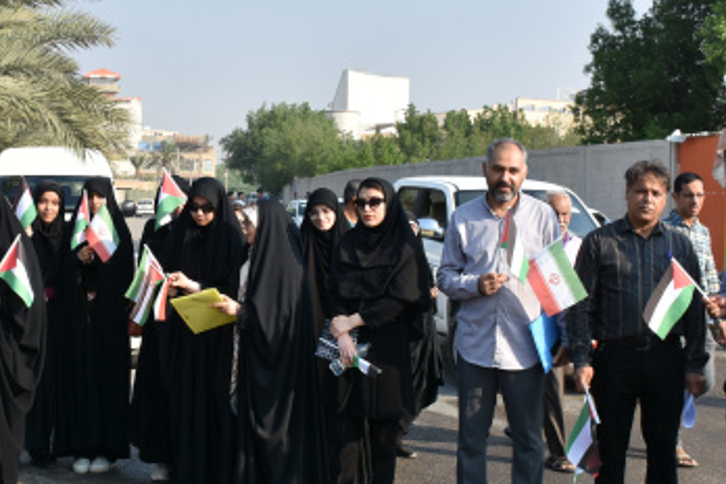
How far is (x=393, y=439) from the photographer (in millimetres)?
5814

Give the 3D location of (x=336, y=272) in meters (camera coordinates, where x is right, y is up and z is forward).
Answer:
(-0.14, -0.15, 5.82)

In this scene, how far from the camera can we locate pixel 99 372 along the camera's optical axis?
276 inches

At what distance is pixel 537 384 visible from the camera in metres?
5.65

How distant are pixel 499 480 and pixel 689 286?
7.22 feet

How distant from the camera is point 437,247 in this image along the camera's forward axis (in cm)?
1165

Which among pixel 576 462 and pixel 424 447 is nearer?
pixel 576 462

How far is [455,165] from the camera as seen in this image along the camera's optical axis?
3194cm

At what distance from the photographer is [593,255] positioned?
5.59m

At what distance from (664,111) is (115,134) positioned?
15388mm

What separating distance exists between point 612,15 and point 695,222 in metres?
23.7

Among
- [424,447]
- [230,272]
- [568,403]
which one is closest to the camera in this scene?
[230,272]

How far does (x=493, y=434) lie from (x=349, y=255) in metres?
3.10

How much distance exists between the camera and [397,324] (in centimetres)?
575

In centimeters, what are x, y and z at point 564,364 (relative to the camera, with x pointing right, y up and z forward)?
(95, -58, 567)

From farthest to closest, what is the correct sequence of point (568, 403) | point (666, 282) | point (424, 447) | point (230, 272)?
point (568, 403) > point (424, 447) > point (230, 272) > point (666, 282)

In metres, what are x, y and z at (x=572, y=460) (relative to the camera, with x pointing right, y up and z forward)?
(0.98, -1.04, 5.63)

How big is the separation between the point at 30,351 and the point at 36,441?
97 cm

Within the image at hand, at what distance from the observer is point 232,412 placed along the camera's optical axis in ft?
20.1

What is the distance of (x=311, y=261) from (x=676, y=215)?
100 inches

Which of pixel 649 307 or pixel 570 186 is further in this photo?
pixel 570 186

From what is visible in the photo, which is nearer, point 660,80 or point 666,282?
point 666,282

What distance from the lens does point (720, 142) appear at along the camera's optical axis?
16720mm
